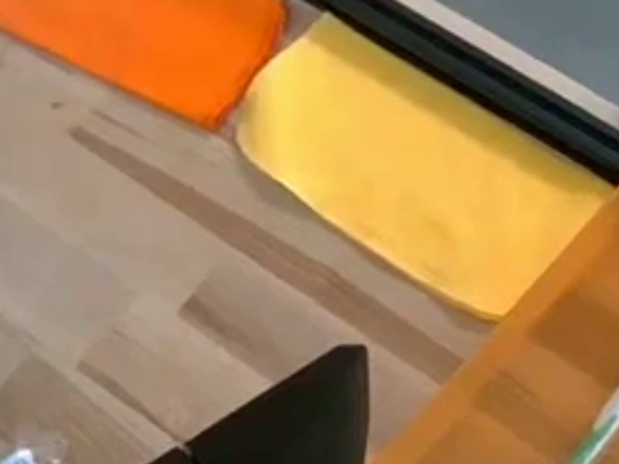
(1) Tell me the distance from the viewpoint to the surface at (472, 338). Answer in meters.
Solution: 0.395 m.
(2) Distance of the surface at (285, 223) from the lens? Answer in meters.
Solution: 0.430 m.
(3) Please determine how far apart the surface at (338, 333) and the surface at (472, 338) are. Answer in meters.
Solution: 0.067 m.
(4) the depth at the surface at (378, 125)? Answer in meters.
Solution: 0.440 m.
